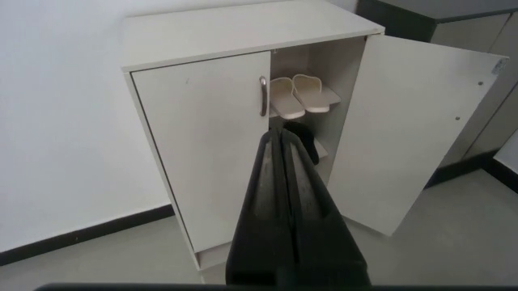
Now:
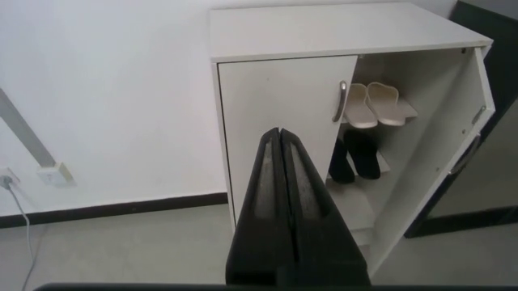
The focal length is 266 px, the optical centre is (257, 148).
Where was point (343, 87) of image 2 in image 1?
[263, 82]
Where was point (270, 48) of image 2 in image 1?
[184, 51]
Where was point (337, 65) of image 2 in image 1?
[253, 62]
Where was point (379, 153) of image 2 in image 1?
[316, 140]
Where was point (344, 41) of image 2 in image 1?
[257, 39]
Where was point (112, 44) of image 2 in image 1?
[15, 62]
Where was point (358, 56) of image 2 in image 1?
[271, 51]
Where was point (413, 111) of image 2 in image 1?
[336, 97]
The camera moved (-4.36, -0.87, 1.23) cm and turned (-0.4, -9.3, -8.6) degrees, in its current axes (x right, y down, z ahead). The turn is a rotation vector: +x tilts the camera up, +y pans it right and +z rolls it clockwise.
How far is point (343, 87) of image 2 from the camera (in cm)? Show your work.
Match in image 1: (263, 82)
Lens distortion: small
With the camera's turn undone = (263, 82) rotated by (0.4, 9.3, 8.6) degrees = (317, 84)
Parallax in x = 317 − 343 = -26 px
Pixels from centre = 317 − 257 = 60 px
Depth = (focal length × move right − pixels from centre × move ahead) / parallax = (266 × (-4.36) − 60 × 1.23) / (-26) = (-1159.76 − 73.8) / (-26) = -1233.56 / (-26) = 47.4 cm
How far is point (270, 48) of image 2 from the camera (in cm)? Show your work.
Match in image 1: (184, 51)
Lens distortion: small
With the camera's turn undone = (184, 51) rotated by (0.4, 9.3, 8.6) degrees = (243, 45)
Parallax in x = 243 − 270 = -27 px
Pixels from centre = 243 − 257 = -14 px
Depth = (focal length × move right − pixels from centre × move ahead) / parallax = (266 × (-4.36) − (-14) × 1.23) / (-27) = (-1159.76 − (-17.22)) / (-27) = -1142.54 / (-27) = 42.3 cm
